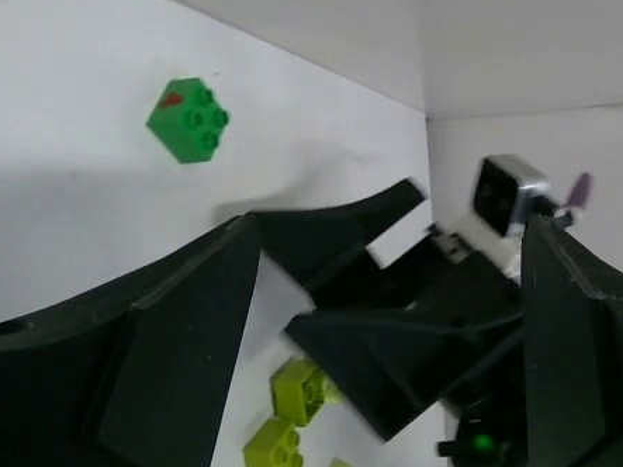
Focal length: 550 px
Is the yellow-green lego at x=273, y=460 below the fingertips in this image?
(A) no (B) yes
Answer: (B) yes
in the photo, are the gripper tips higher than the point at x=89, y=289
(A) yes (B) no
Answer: (A) yes
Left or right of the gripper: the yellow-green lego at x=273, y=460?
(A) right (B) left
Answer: (B) left
